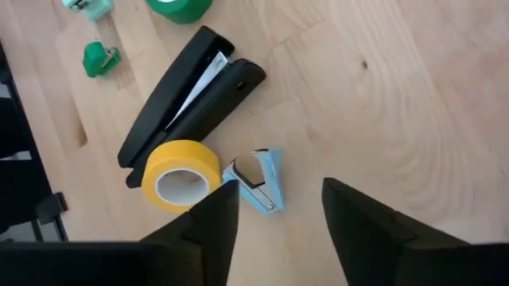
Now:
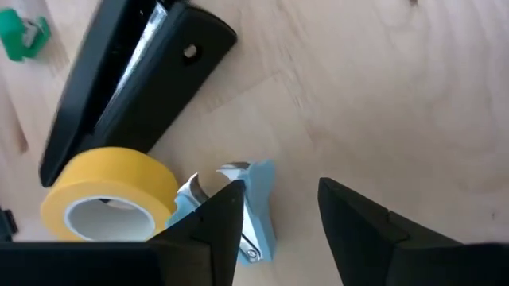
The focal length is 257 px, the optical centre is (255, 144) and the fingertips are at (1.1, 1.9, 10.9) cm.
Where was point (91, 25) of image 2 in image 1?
[174, 62]
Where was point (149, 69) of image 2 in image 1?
[219, 94]
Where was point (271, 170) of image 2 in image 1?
[282, 153]
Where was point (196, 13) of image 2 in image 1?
[251, 65]
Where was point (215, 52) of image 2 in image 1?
[252, 84]
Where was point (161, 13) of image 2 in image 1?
[224, 61]
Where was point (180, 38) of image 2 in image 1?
[239, 78]
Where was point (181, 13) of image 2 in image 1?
[244, 66]
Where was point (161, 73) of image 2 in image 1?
[224, 96]
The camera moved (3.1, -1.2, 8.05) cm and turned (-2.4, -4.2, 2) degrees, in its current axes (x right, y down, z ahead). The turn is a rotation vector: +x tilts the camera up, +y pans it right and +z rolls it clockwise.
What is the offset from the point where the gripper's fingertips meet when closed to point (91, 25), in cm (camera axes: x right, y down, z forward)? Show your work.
In image 1: (174, 62)
Lens distortion: small
With the camera's turn undone = (174, 62) rotated by (2.4, 4.2, -2) degrees = (190, 54)
Shift in x = 190 - 91 = 99 px
Pixels from centre = 190 - 255 = -65 px
Depth = (focal length * move right - pixels from centre * move ahead) / shift = (257 * 3.1 - (-65) * 8.05) / 99 = (796.7 - (-523.25)) / 99 = 1319.95 / 99 = 13.3 cm
Right of the camera = (x - centre x) * depth / focal length = (91 - 255) * 13.3 / 257 = -8.5 cm
Down from the camera = (y - centre y) * depth / focal length = (25 - 144) * 13.3 / 257 = -6.2 cm
From the fingertips = (right, down, depth) - fingertips = (-8.5, -6.2, 13.3) - (1.1, 1.9, 10.9) = (-9.6, -8.1, 2.4) cm
Would the fingertips close on that exact spot? no
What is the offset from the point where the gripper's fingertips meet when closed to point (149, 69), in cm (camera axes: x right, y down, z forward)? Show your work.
In image 1: (219, 94)
Lens distortion: small
With the camera's turn undone = (219, 94) rotated by (2.4, 4.2, -2) degrees = (236, 84)
Shift in x = 236 - 149 = 87 px
Pixels from centre = 236 - 255 = -19 px
Depth = (focal length * move right - pixels from centre * move ahead) / shift = (257 * 3.1 - (-19) * 8.05) / 87 = (796.7 - (-152.95)) / 87 = 949.65 / 87 = 10.9 cm
Right of the camera = (x - centre x) * depth / focal length = (149 - 255) * 10.9 / 257 = -4.5 cm
Down from the camera = (y - centre y) * depth / focal length = (69 - 144) * 10.9 / 257 = -3.2 cm
From the fingertips = (right, down, depth) - fingertips = (-4.5, -3.2, 10.9) - (1.1, 1.9, 10.9) = (-5.6, -5.1, 0.0) cm
Would the fingertips close on that exact spot? no
